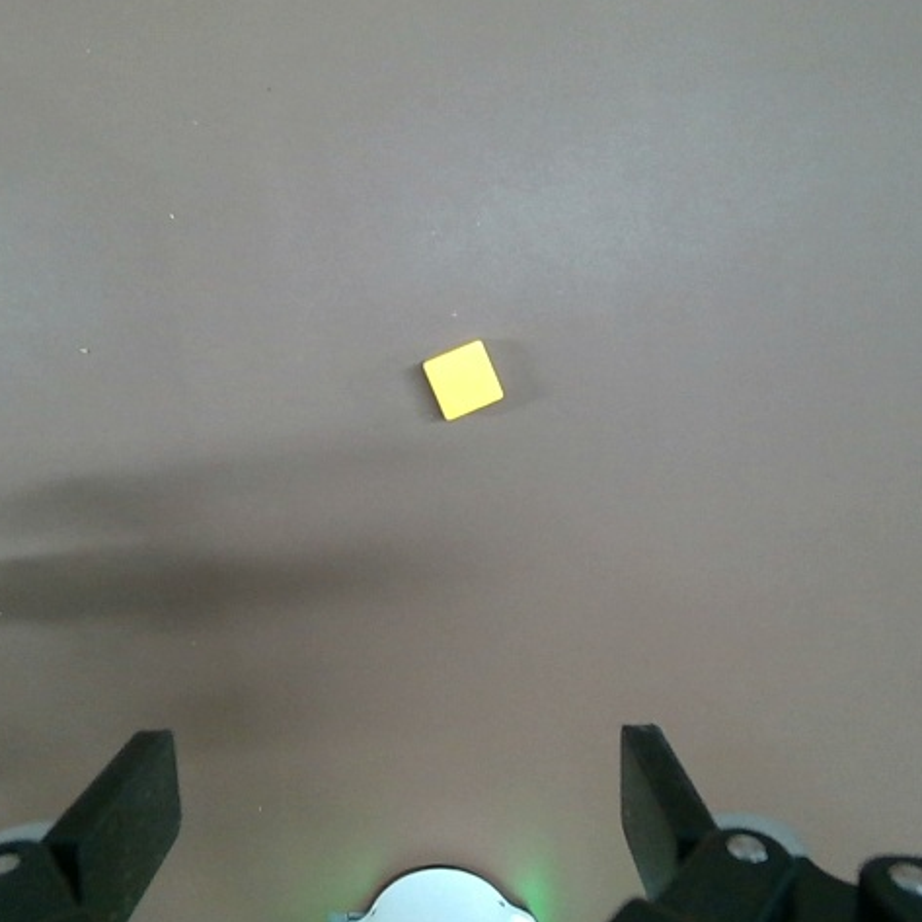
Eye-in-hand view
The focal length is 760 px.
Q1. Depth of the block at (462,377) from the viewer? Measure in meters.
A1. 0.608 m or so.

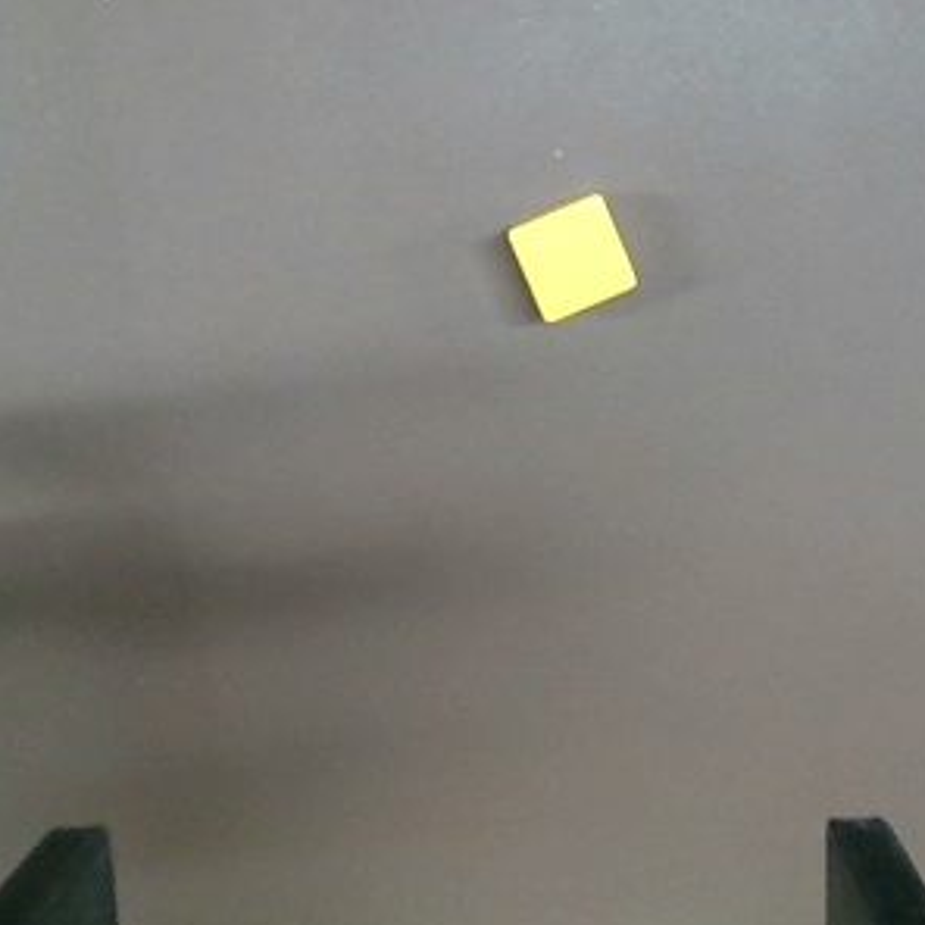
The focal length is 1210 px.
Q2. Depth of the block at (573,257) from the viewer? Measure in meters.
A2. 0.607 m or so.

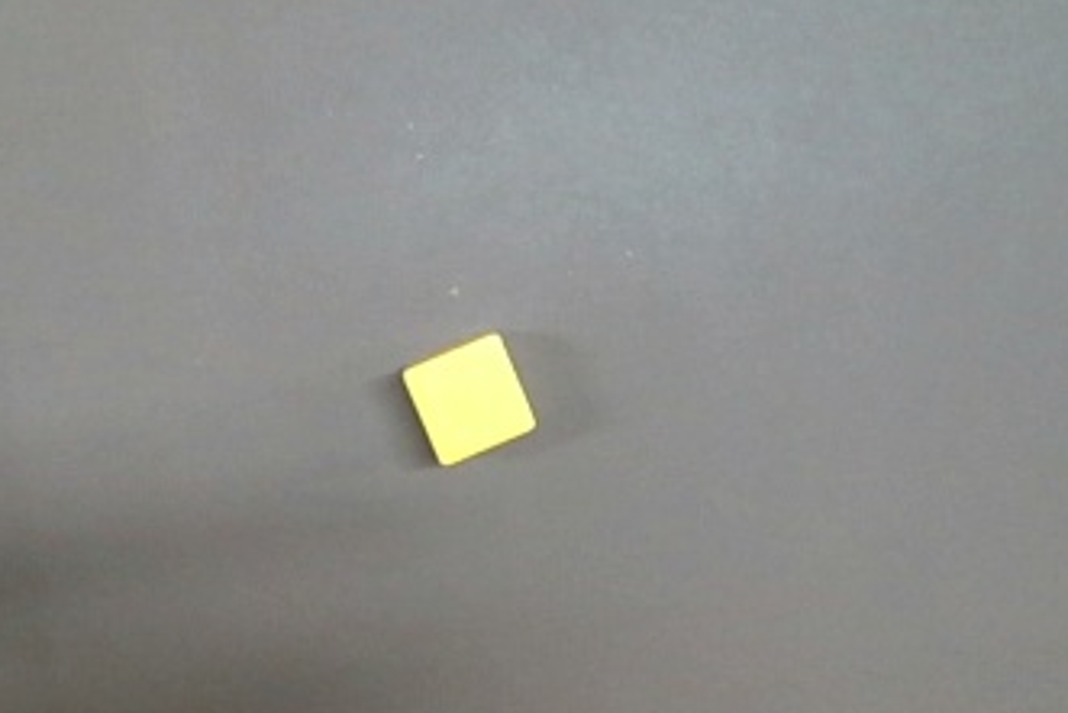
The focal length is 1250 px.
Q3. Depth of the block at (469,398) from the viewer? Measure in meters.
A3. 0.609 m or so.

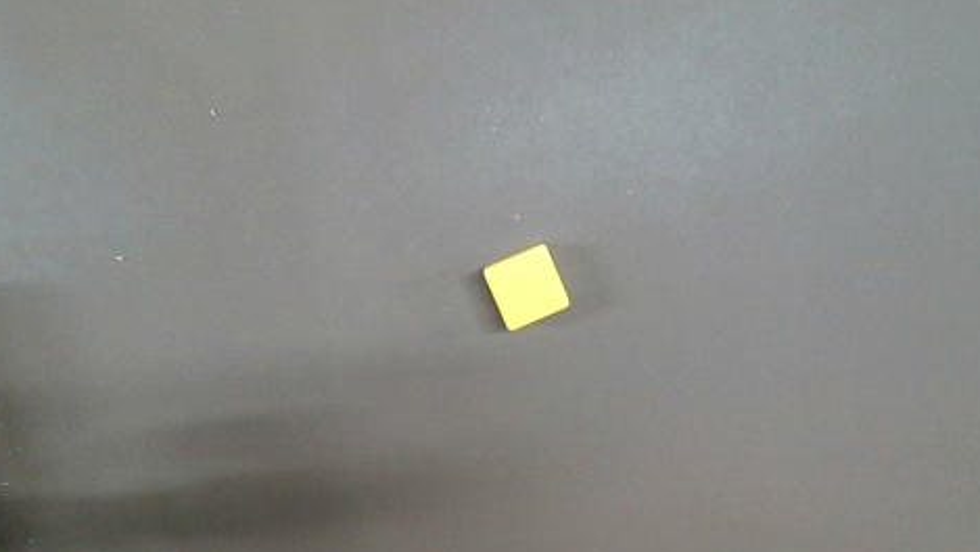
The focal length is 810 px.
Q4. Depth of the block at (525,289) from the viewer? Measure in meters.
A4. 0.607 m or so.

